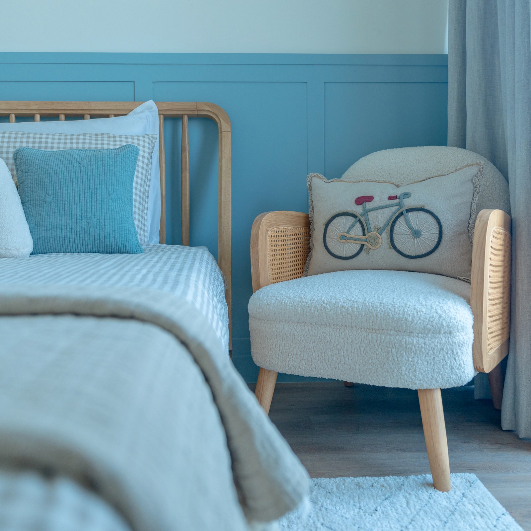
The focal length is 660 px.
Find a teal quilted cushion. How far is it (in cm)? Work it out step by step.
Pixel: (79, 199)
Endpoints: (16, 172), (134, 224)
Apparent span = √((134 - 16)² + (224 - 172)²) = 129 px
True span ≈ 37.8 cm
Depth = focal length · true span / apparent span = 660 · 37.8 / 129 = 193.4 cm
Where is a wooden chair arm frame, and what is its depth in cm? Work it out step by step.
Pixel: (491, 288)
Endpoints: (488, 372), (493, 211)
Apparent span = √((493 - 488)² + (372 - 211)²) = 161 px
True span ≈ 42.1 cm
Depth = focal length · true span / apparent span = 660 · 42.1 / 161 = 172.6 cm
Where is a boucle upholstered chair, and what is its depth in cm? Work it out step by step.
Pixel: (386, 306)
Endpoints: (251, 322), (508, 287)
Apparent span = √((508 - 251)² + (322 - 287)²) = 259 px
True span ≈ 67.3 cm
Depth = focal length · true span / apparent span = 660 · 67.3 / 259 = 171.5 cm
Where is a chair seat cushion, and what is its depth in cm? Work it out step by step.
Pixel: (366, 329)
Endpoints: (250, 322), (471, 333)
Apparent span = √((471 - 250)² + (333 - 322)²) = 221 px
True span ≈ 56.4 cm
Depth = focal length · true span / apparent span = 660 · 56.4 / 221 = 168.4 cm
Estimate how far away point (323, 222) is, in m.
2.09
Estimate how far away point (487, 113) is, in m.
2.25
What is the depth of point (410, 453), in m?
1.87
